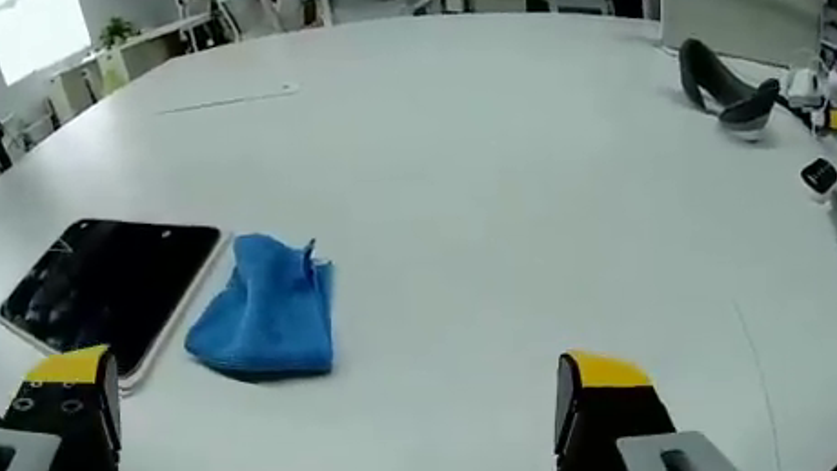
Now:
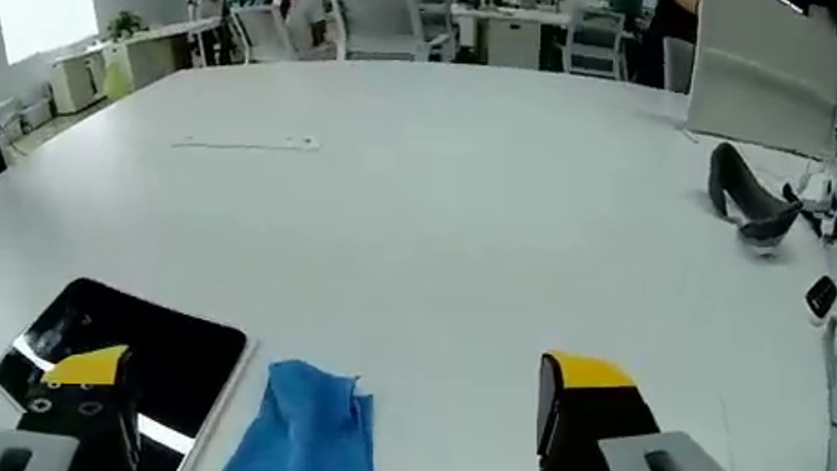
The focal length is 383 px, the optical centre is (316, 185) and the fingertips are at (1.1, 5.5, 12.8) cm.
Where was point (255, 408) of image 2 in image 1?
[221, 285]
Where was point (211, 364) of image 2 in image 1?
[186, 259]
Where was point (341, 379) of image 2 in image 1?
[297, 244]
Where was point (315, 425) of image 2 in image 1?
[271, 286]
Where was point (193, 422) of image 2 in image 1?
[164, 312]
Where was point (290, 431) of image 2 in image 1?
[248, 295]
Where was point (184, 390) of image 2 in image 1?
[158, 284]
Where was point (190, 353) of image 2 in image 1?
[167, 254]
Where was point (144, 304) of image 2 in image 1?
[132, 226]
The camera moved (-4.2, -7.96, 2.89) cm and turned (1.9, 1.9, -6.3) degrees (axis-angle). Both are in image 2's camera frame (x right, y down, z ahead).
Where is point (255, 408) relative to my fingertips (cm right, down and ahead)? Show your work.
In image 1: (221, 285)
Lens distortion: too large to triangulate
Estimated depth ~ 23.2 cm
Right of the camera ~ -4.2 cm
Down from the camera ~ 15.6 cm
From the fingertips = (right, down, depth) - fingertips = (-4.2, 15.6, 23.2) - (1.1, 5.5, 12.8) = (-5.3, 10.1, 10.4) cm
Between the fingers? no
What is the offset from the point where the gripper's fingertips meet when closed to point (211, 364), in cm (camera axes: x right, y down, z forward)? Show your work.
In image 1: (186, 259)
Lens distortion: too large to triangulate
Estimated depth ~ 26.1 cm
Right of the camera ~ -7.9 cm
Down from the camera ~ 13.7 cm
From the fingertips = (right, down, depth) - fingertips = (-7.9, 13.7, 26.1) - (1.1, 5.5, 12.8) = (-9.0, 8.2, 13.3) cm
Between the fingers? no
